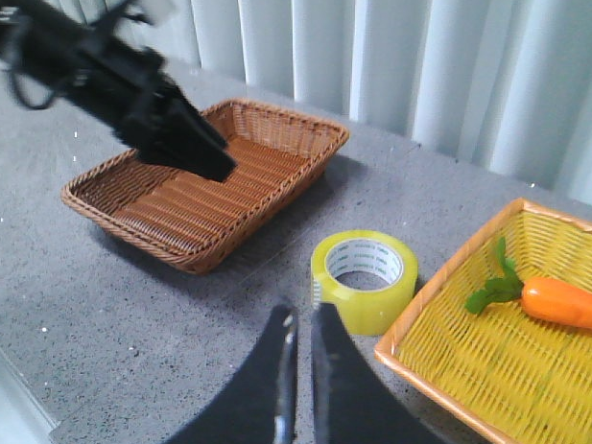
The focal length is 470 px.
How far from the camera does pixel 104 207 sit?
617mm

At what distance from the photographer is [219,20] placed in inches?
38.20

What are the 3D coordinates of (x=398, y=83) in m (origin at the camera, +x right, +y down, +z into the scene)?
(0.172, -0.232, 0.784)

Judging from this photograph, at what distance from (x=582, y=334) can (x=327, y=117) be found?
550 mm

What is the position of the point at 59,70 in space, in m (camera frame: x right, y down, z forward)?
(-0.167, -0.108, 0.335)

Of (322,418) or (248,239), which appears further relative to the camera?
(248,239)

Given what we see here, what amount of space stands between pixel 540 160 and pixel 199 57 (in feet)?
2.439

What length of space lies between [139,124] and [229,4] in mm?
710

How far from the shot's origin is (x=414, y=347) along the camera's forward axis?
0.407 metres

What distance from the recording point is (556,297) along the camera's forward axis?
0.450 metres

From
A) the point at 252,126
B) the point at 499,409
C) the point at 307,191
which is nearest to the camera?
the point at 499,409

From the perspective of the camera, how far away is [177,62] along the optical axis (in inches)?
43.50

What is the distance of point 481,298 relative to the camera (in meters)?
0.459

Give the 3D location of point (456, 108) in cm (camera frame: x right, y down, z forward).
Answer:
(24.8, -17.5, 72.5)

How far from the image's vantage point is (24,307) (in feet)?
1.727

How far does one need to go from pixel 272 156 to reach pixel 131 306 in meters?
0.318

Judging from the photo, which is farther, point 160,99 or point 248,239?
point 248,239

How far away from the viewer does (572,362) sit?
431 mm

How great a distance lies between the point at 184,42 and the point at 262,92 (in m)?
0.259

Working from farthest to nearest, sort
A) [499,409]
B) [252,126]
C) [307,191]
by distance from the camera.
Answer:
[252,126] → [307,191] → [499,409]

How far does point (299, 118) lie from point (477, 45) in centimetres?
27.4

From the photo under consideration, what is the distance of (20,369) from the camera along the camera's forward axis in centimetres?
46.3
